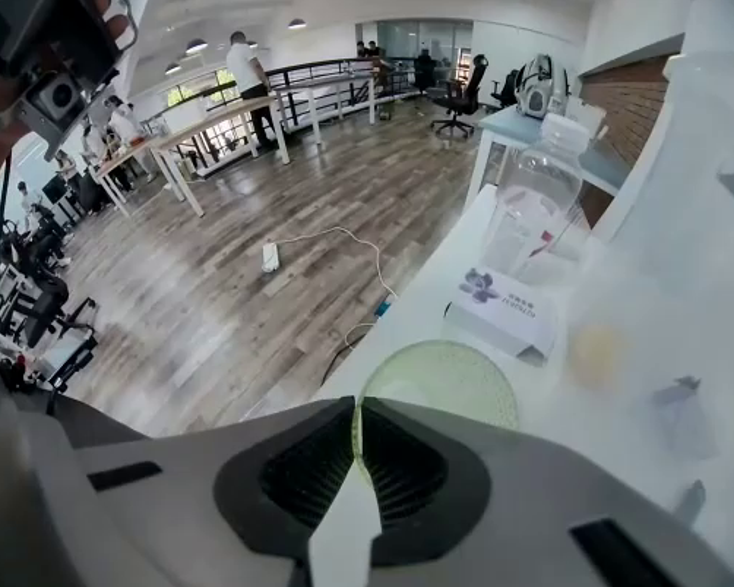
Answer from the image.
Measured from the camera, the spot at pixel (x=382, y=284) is 1.24 m away.
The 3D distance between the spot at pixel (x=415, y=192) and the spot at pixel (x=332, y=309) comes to 1.20 m.
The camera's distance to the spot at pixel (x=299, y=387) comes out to 0.96 m.
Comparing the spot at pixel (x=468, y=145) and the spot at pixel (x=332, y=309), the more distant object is the spot at pixel (x=468, y=145).
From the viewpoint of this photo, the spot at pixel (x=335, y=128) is 2.59 m away.
